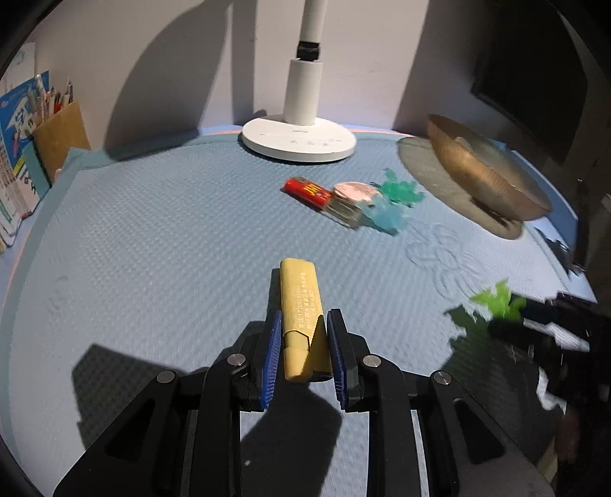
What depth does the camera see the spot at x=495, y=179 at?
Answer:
roughly 199 millimeters
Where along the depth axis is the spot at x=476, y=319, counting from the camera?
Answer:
roughly 149 millimeters
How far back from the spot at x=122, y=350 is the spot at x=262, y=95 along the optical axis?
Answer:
roughly 217 millimeters
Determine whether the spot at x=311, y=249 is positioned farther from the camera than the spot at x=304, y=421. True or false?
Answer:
true
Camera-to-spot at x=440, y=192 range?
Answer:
roughly 270 millimeters
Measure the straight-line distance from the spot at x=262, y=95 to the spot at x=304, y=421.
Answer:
roughly 421 millimeters
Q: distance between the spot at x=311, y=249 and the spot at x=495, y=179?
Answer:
roughly 240 millimeters
